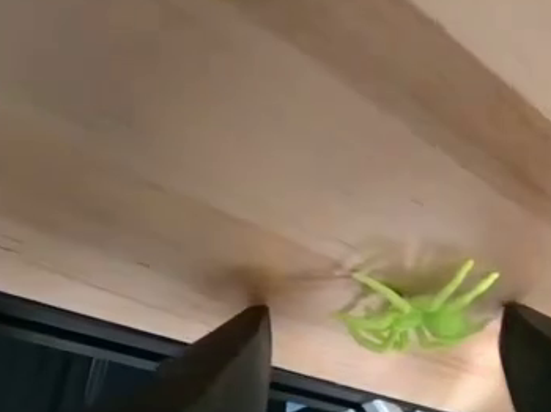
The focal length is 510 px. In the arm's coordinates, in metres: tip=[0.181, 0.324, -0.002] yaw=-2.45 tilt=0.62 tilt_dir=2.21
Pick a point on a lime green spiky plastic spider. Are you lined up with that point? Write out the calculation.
Lime green spiky plastic spider: pixel (417, 315)
Spot straight below the gripper: (394, 324)
Error right in the picture ~ 0.004 m
Error up in the picture ~ 0.005 m
Picture right, in the arm's axes = (cos(yaw), sin(yaw)) = (cos(-2.45), sin(-2.45)) = (-0.770, -0.638)
Picture up, in the arm's axes = (-sin(yaw), cos(yaw)) = (0.638, -0.770)
Move = error right * picture right + error up * picture up = 0.004 * (-0.770, -0.638) + 0.005 * (0.638, -0.770) = (0.000, -0.006) m
Target = tip + move = (0.181, 0.324) + (0.000, -0.006) = (0.181, 0.318) m
Length of the move = sqrt(0.000**2 + (-0.006)**2) = 0.006 m
Lined up (within 0.02 m)? 0.006 < 0.02, so yes
